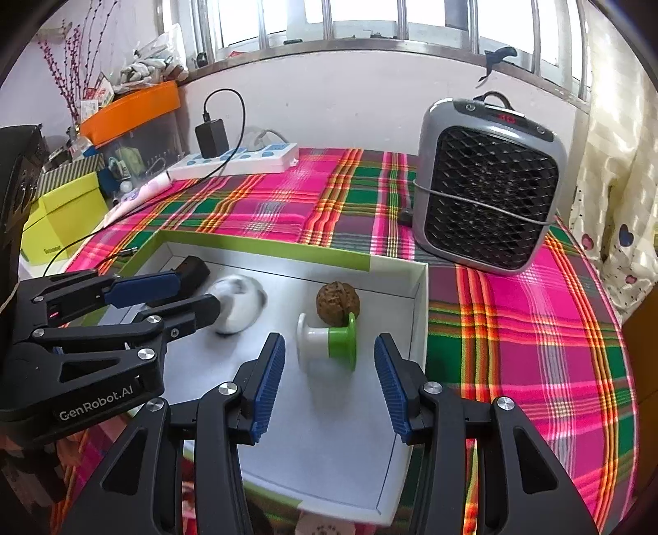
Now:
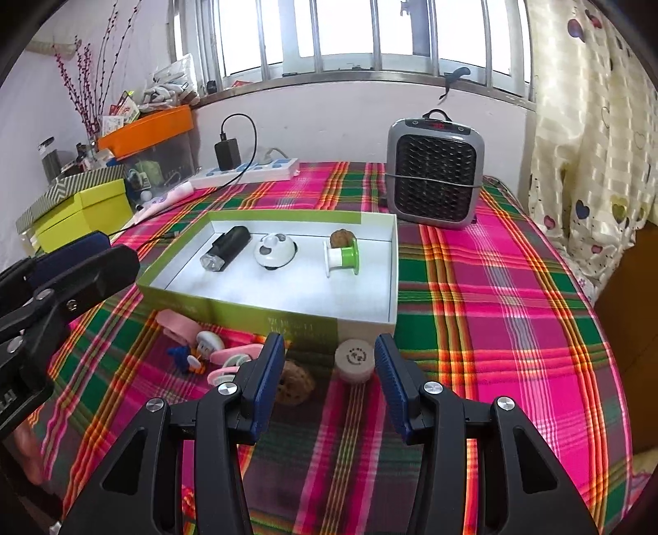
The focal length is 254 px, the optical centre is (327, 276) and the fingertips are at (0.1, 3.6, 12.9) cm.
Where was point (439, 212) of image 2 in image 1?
[490, 255]
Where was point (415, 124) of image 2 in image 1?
[471, 111]
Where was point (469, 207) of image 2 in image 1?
[532, 252]
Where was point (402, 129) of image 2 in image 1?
[449, 116]
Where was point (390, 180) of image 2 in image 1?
[422, 194]
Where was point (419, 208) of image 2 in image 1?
[461, 244]
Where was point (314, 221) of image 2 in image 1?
[298, 259]
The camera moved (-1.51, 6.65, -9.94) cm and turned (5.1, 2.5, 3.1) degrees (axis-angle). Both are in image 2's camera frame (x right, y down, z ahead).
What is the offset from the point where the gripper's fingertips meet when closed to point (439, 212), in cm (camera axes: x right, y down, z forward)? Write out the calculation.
Match in image 1: (490, 255)
Lens distortion: significant, but it mostly cancels in the depth
Corrected for the turn = (490, 255) rotated by (-5.1, -2.5, -3.1) degrees = (473, 270)
Shift in y = 270 - 212 = 58 px
Pixels from centre = 270 - 276 = -6 px
Depth = (focal length * move down - pixels from centre * move ahead) / shift = (254 * 6.65 - (-6) * (-9.94)) / 58 = (1689.1 - 59.64) / 58 = 1629.46 / 58 = 28.1 cm
Right of the camera ~ 13.7 cm
Down from the camera ~ -7.7 cm
From the fingertips = (right, down, depth) - fingertips = (13.7, -7.7, 28.1) - (0.1, 3.6, 12.9) = (13.6, -11.3, 15.2) cm
Would the fingertips close on that exact spot? no
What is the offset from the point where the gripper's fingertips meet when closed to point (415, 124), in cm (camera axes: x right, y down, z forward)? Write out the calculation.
Match in image 1: (471, 111)
Lens distortion: too large to triangulate
Depth ~ 22.9 cm
Right of the camera ~ 9.7 cm
Down from the camera ~ -16.5 cm
From the fingertips = (right, down, depth) - fingertips = (9.7, -16.5, 22.9) - (0.1, 3.6, 12.9) = (9.6, -20.1, 10.0) cm
Would the fingertips close on that exact spot? no
